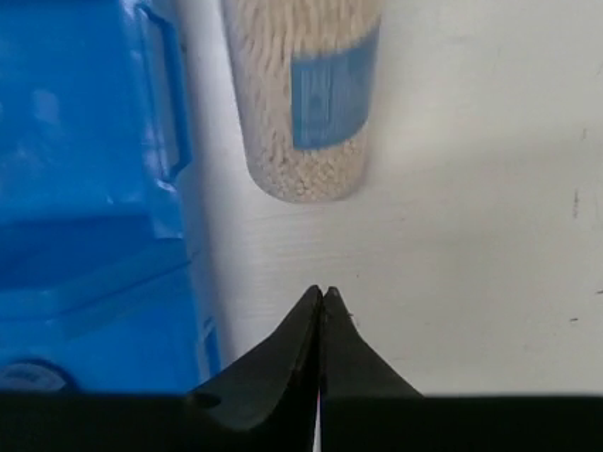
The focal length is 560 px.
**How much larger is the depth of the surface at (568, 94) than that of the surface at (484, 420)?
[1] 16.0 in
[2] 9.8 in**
2

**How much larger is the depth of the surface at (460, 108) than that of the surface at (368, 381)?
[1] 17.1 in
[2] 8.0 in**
2

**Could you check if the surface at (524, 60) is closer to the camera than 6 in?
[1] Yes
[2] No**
2

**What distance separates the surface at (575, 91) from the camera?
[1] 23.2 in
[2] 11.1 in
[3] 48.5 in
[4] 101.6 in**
2

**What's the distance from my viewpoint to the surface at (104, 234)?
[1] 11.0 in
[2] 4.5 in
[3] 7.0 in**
1

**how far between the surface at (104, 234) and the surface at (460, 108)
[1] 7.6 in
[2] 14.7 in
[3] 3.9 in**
1

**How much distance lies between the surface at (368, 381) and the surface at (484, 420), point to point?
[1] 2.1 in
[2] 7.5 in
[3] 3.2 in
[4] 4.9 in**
1

